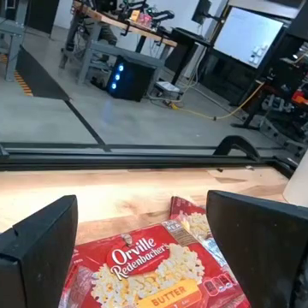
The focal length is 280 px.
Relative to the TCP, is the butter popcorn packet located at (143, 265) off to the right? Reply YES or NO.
YES.
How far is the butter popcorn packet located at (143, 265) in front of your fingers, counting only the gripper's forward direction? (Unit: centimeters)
11.4cm.
